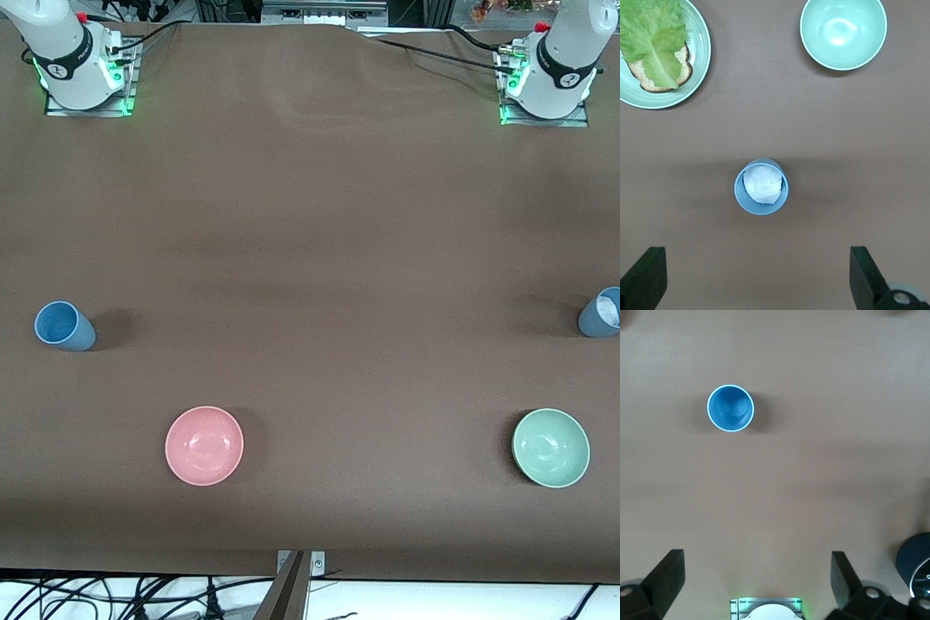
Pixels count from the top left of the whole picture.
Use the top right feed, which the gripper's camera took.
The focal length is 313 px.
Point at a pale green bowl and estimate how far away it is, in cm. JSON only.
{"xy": [843, 25], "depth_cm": 52.2}
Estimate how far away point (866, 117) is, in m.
0.550
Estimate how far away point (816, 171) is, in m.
0.561
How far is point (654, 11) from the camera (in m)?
0.499
